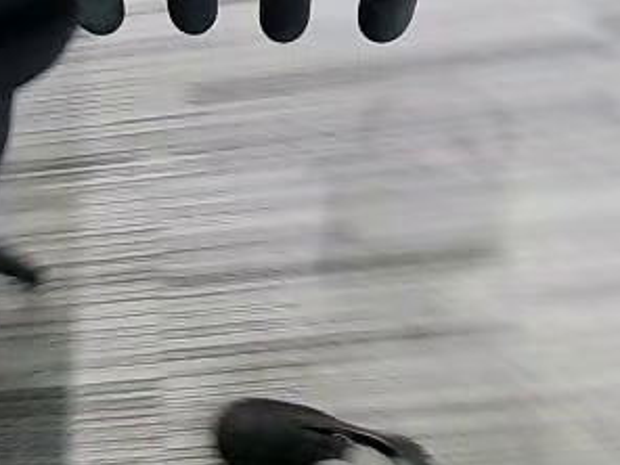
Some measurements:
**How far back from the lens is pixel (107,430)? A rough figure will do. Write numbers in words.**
Sixty-two centimetres

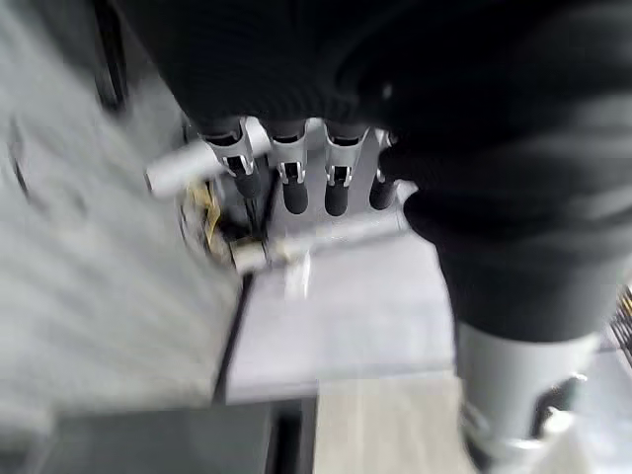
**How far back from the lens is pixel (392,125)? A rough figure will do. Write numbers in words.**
Six centimetres

